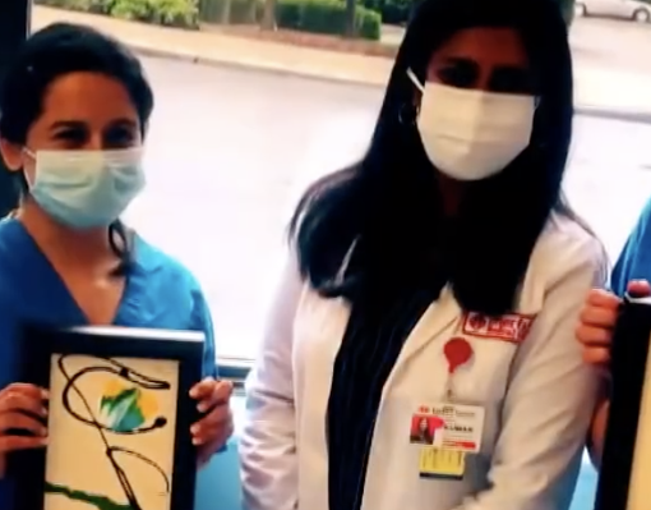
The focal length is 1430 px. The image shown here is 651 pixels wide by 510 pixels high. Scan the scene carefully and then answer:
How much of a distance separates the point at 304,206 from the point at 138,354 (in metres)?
0.27

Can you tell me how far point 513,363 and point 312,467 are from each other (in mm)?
232

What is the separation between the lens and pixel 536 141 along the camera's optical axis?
1440 mm

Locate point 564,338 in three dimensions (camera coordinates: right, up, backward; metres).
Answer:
(0.24, -0.08, -1.40)

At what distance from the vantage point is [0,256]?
4.75 ft

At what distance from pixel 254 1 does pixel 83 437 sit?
785 millimetres

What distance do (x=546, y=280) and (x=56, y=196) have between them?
0.49 m

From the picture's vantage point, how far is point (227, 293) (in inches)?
82.2

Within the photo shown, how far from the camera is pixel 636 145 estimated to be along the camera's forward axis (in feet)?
6.57

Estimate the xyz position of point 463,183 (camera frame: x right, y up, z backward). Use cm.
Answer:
(14, 7, -147)

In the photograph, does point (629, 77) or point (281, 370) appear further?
point (629, 77)

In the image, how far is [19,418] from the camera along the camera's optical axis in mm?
1338

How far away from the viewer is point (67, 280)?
4.80 feet

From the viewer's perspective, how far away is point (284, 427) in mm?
1514

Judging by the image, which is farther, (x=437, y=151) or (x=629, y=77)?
(x=629, y=77)

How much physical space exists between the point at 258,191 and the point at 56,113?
674 mm

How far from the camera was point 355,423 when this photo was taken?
143 centimetres

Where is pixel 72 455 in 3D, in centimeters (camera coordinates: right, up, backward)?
(-24, -19, -137)

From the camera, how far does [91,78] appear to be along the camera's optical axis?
144 centimetres

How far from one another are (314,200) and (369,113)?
0.48m
